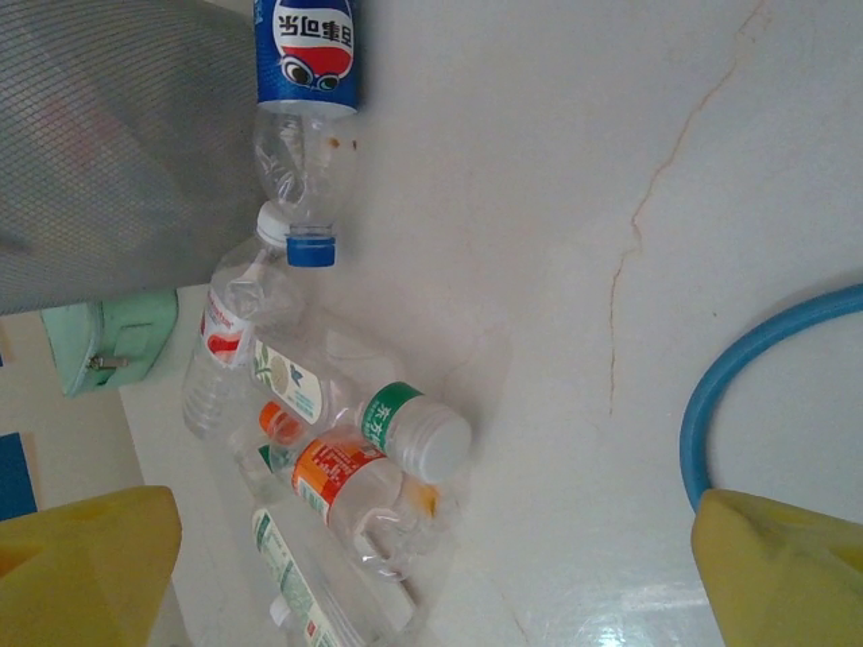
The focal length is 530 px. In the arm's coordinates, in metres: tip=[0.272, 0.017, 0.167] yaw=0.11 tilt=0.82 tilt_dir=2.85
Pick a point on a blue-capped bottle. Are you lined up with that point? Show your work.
Blue-capped bottle: at (304, 37)
Spot straight below the gripper: (711, 365)
Gap right in the picture ≈ -0.202 m
Gap up in the picture ≈ 0.151 m
Picture right, in the arm's axes = (cos(yaw), sin(yaw)) = (cos(0.11), sin(0.11)) = (0.994, 0.110)
Picture up, in the arm's axes = (-sin(yaw), cos(yaw)) = (-0.110, 0.994)
Move = gap right × picture right + gap up × picture up = -0.202 × (0.994, 0.110) + 0.151 × (-0.110, 0.994) = (-0.217, 0.128) m
Goal = tip + move = (0.272, 0.017) + (-0.217, 0.128) = (0.055, 0.145) m
Length of the move = √((-0.217)² + 0.128²) = 0.252 m
Lined up (within 0.02 m)? 0.252 ≥ 0.02, so no
